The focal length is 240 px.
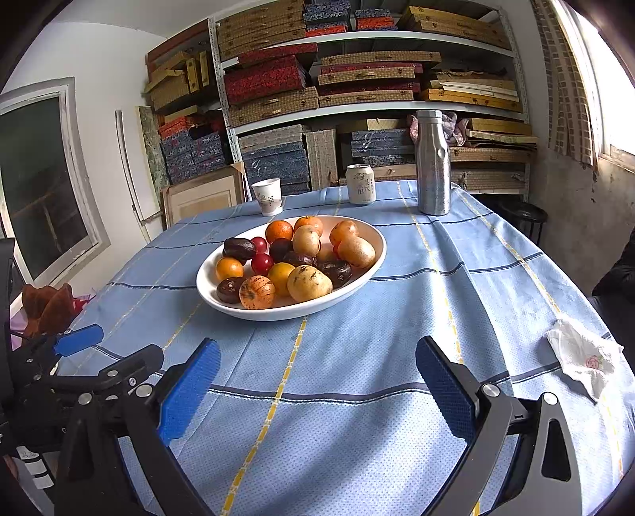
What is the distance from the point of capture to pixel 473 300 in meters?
0.220

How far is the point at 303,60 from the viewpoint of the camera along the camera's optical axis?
1015mm

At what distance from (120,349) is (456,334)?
407mm

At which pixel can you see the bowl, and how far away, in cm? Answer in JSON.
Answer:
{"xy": [369, 273], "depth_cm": 24.4}

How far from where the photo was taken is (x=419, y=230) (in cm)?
39.4

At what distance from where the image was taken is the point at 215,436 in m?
0.148

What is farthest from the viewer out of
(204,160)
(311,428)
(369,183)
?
(204,160)

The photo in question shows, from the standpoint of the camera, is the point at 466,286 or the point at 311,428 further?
the point at 466,286

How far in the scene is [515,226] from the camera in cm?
111.3

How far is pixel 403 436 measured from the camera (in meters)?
0.130

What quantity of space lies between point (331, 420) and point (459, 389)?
117 mm

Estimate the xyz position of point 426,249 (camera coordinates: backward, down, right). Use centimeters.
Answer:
(-33.3, -3.1, 15.6)

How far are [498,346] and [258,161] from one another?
1488mm

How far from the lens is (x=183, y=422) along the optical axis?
0.217ft

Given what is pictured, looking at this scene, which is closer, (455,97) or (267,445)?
(267,445)

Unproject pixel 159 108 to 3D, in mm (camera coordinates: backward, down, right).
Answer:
(-1168, -1145, -1129)

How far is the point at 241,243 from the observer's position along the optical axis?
32.3 cm

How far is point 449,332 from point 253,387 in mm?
184
